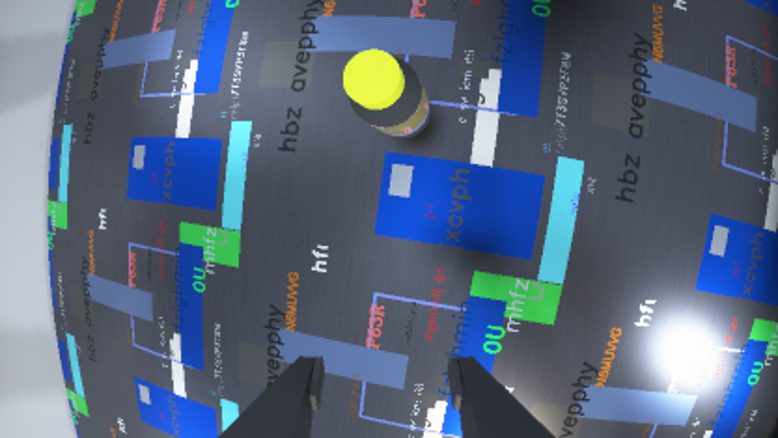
the bottle near x=387, y=94 distance along gripper axis - 13 cm
the bottle near x=387, y=94 in-plane end effector correction - 0 cm right and 5 cm up
gripper tip distance to the spot at pixel x=211, y=36 - 34 cm
